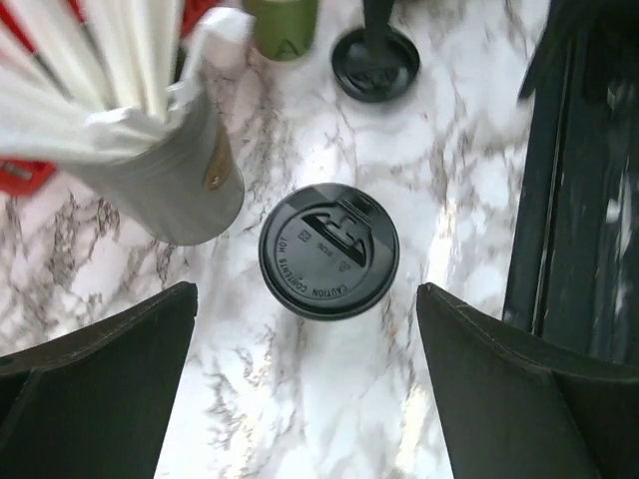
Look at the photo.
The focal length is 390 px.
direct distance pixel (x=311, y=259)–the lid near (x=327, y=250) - 1 cm.
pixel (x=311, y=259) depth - 24 cm.
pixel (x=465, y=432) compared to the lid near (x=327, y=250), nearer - Pixel (x=465, y=432).
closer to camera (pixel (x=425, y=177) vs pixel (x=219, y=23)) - Pixel (x=219, y=23).
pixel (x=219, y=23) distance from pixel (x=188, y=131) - 7 cm.
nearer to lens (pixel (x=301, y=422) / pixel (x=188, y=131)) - Pixel (x=188, y=131).
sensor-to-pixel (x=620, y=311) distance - 35 cm.
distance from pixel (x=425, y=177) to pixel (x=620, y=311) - 21 cm.
